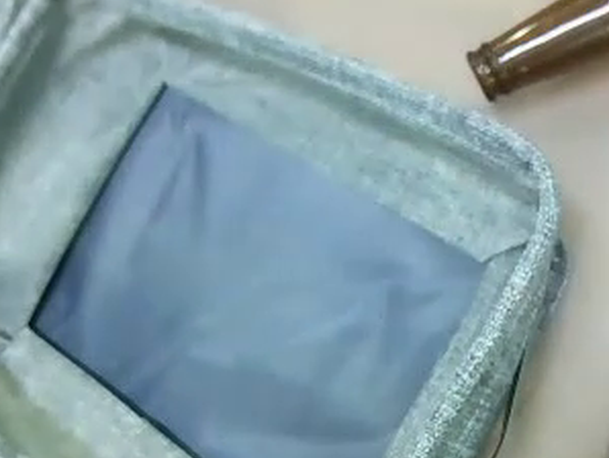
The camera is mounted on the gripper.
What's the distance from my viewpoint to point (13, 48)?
0.366 m
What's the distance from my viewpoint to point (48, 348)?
0.408 m
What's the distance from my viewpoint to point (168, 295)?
0.394 m
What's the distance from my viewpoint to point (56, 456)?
0.332 m
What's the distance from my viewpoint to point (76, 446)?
0.355 m
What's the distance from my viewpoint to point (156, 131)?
0.414 m
